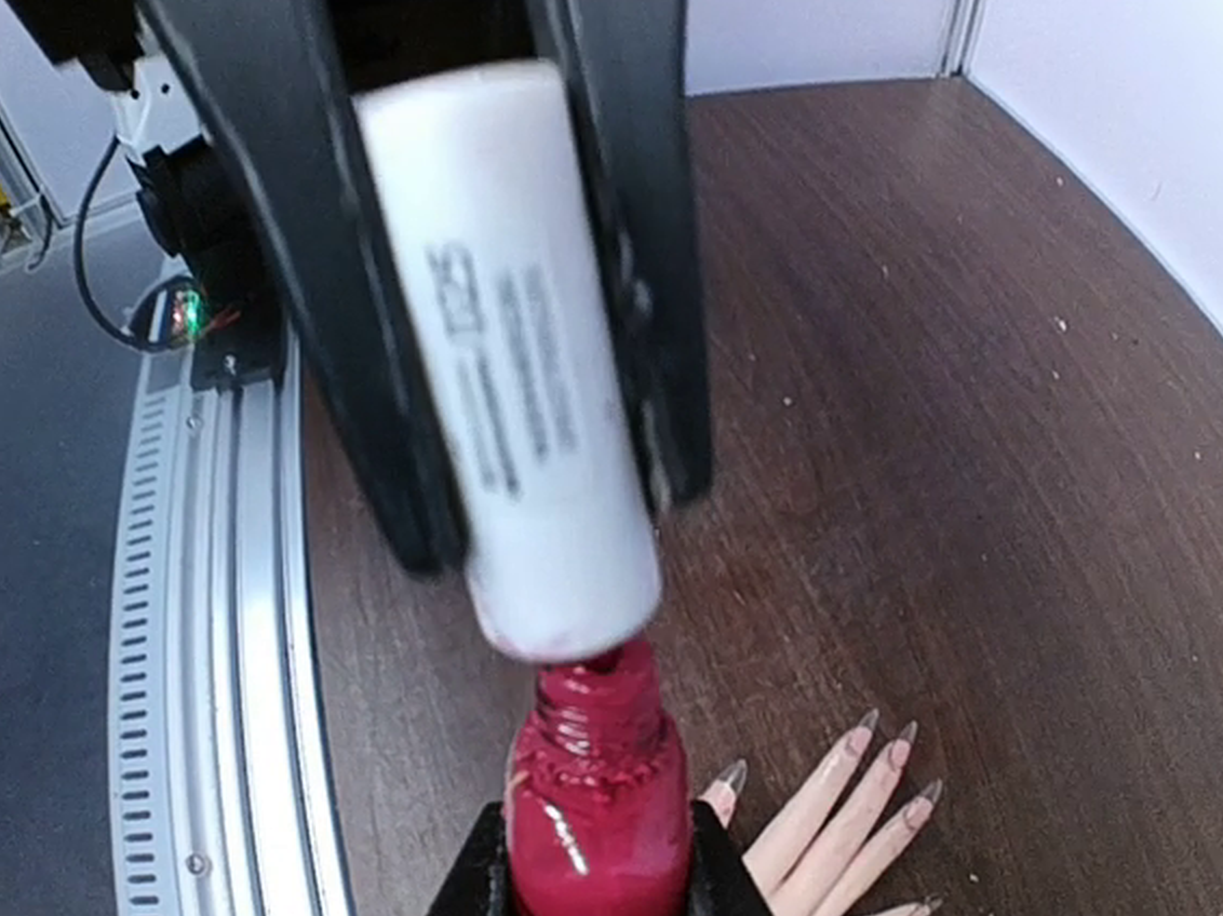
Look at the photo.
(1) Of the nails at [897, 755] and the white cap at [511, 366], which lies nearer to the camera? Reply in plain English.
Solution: Checking the nails at [897, 755] against the white cap at [511, 366], the one with less depth is the white cap.
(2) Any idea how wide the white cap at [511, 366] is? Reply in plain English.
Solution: For the white cap at [511, 366], the width is 1.3 cm.
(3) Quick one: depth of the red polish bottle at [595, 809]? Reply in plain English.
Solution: From where the picture was taken, the red polish bottle at [595, 809] is about 6.4 cm away.
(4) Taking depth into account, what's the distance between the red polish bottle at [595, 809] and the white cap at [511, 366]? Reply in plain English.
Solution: The Euclidean distance from the red polish bottle at [595, 809] to the white cap at [511, 366] measures 4.3 cm.
